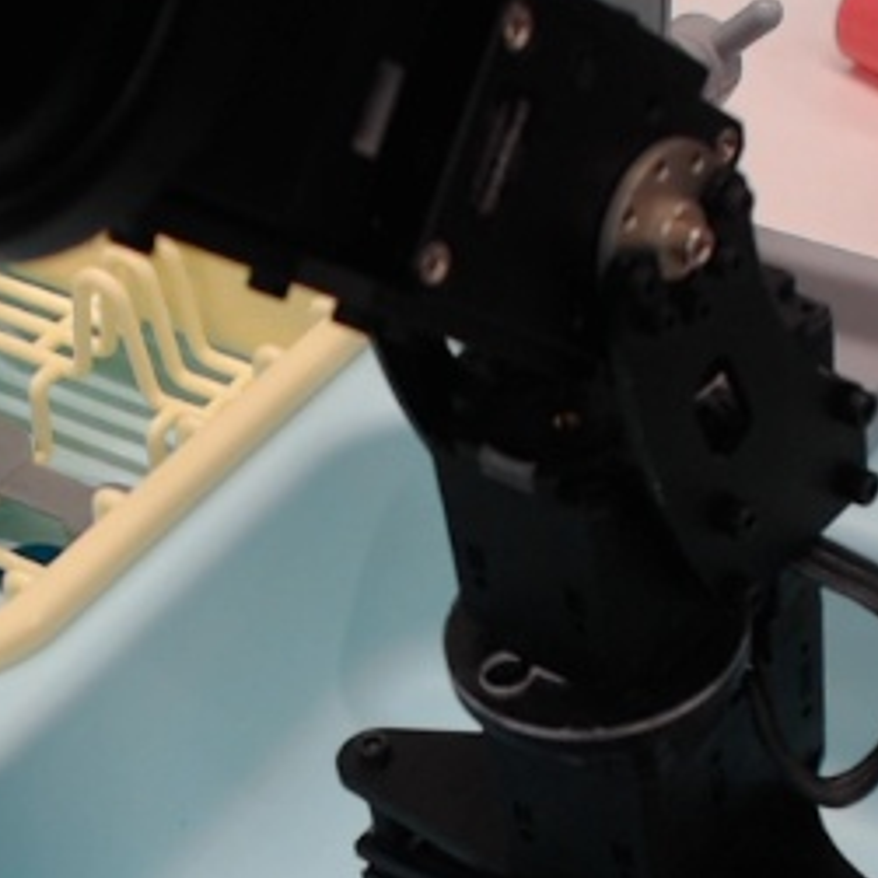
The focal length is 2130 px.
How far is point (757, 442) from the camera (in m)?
0.245
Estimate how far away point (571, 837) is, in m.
0.292
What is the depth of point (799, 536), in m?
0.262
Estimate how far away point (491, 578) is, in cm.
26.5
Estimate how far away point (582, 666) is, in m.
0.264
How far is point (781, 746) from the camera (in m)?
0.304
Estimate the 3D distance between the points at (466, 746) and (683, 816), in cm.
5.3
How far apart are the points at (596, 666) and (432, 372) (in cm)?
4.1
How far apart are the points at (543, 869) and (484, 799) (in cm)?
2.2
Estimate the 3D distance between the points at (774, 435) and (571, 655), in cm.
3.8
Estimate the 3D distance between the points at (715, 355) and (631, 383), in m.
0.013
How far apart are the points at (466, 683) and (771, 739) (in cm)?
5.2
